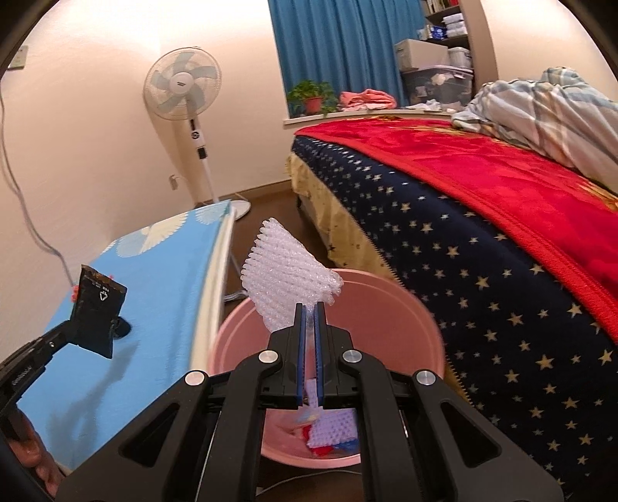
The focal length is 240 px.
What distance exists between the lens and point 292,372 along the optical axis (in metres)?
0.072

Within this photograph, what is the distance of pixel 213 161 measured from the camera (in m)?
1.437

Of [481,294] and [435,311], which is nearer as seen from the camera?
[481,294]

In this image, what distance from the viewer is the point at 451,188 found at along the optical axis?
19.1cm

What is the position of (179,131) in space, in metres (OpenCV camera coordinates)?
(-0.874, -0.825, 1.275)

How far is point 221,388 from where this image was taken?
66 millimetres

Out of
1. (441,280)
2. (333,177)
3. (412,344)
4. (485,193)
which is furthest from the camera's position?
(333,177)

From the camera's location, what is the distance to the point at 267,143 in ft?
4.834

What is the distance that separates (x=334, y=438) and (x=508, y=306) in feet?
1.058

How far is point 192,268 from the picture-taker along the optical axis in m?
0.373

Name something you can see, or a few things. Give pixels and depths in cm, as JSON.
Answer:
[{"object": "pink bin", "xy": [425, 321], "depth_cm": 23.4}]

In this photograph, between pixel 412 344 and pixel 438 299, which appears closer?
pixel 438 299

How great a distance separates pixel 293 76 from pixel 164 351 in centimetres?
228.5

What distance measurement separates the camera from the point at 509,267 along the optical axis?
11.9 cm

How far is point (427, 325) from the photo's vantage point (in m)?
0.229

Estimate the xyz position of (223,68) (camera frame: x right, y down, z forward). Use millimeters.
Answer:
(-553, -1200, 1122)

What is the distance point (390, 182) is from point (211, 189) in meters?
1.322

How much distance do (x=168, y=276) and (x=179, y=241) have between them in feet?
0.472
